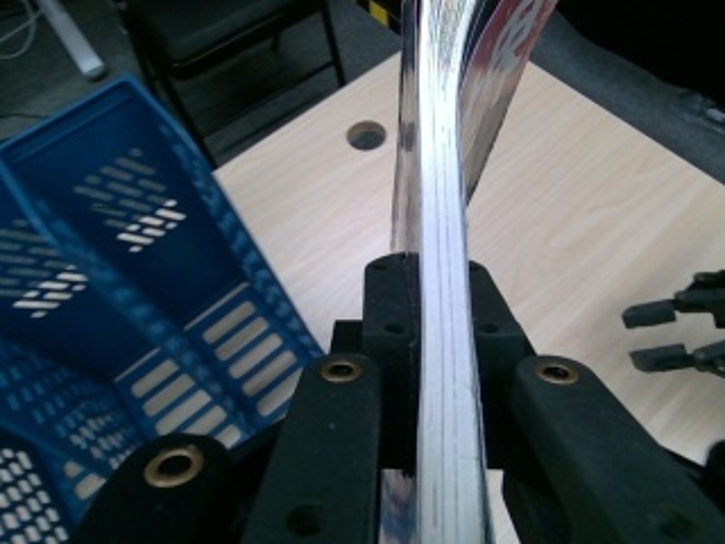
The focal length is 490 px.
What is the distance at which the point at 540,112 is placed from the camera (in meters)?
0.62

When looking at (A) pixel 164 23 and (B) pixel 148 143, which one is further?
(A) pixel 164 23

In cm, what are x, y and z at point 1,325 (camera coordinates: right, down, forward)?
(-25.5, 3.8, 35.4)

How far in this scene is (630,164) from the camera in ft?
1.87

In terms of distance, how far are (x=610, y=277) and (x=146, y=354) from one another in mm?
482

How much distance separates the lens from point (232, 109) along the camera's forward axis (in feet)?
5.12

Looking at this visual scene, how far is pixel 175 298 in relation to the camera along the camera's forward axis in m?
0.47

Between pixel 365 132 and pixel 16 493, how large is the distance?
0.50m

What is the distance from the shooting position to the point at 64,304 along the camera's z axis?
0.38m

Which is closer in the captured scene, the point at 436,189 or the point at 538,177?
the point at 436,189

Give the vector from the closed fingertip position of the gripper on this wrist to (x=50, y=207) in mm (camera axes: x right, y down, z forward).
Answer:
(-205, -47, 194)

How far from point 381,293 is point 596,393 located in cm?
4.3

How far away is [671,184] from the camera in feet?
1.81

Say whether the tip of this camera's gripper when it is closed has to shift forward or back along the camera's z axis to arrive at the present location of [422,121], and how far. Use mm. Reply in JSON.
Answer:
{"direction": "back", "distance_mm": 24}

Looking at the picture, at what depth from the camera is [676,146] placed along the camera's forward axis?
1331mm

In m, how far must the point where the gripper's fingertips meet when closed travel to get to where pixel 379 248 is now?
0.43

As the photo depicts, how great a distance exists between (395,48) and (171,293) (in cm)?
143.6

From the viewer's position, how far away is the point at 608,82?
4.774 ft

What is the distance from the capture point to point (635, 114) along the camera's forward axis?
1.40 meters

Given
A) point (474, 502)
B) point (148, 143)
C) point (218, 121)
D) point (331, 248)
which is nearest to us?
point (474, 502)

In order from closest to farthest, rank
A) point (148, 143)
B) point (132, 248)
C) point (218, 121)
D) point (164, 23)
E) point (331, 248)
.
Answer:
1. point (148, 143)
2. point (132, 248)
3. point (331, 248)
4. point (164, 23)
5. point (218, 121)

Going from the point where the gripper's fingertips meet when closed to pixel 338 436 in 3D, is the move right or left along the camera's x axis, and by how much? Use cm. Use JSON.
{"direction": "left", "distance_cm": 1.7}

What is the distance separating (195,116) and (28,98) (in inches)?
24.62

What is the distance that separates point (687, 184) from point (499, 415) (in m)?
0.60

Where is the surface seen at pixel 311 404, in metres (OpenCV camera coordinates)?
(-0.007, 0.018, 0.068)

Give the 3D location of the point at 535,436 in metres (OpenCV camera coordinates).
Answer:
(0.024, 0.022, 0.066)

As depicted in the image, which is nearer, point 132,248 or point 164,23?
point 132,248
